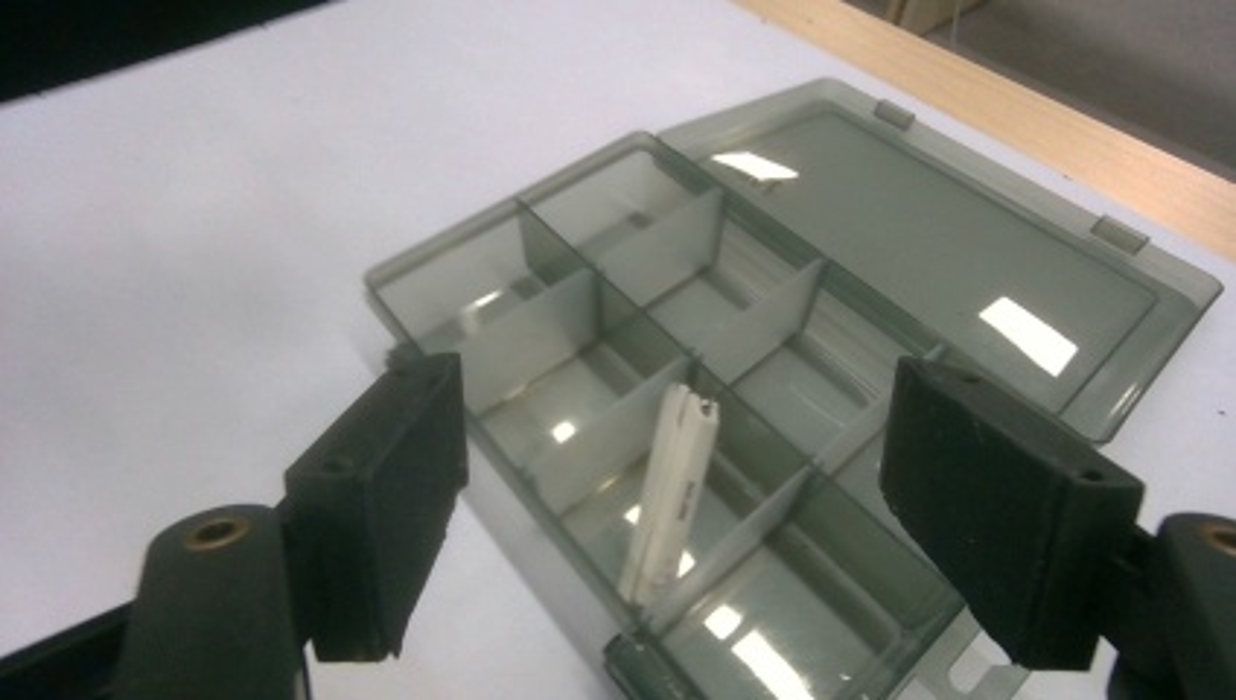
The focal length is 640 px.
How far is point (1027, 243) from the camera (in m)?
0.278
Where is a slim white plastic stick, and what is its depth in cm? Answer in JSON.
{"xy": [671, 488], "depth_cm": 18.7}
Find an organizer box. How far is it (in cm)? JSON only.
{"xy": [686, 380], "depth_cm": 20.0}
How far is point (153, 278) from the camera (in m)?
0.272
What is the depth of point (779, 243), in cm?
23.6
